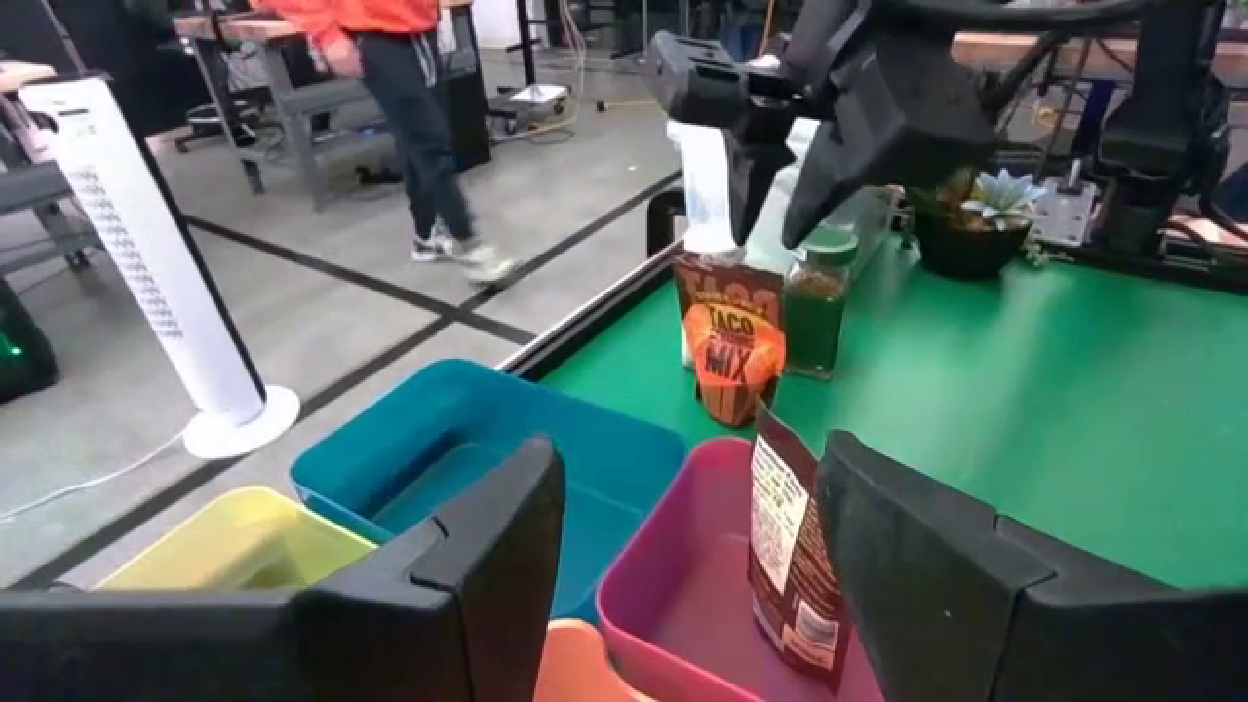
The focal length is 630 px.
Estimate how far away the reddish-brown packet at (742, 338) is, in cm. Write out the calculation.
Physical span ≈ 6.6 cm
Edge pixels: (687, 340), (783, 338)
Span in pixels = √((783 - 687)² + (340 - 338)²) = 96 px
Distance from the camera = focal length · physical span / span in pixels = 630 · 6.6 / 96 = 43.3 cm
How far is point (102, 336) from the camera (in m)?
2.242
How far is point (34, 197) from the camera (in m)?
1.963
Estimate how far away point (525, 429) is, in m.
0.406
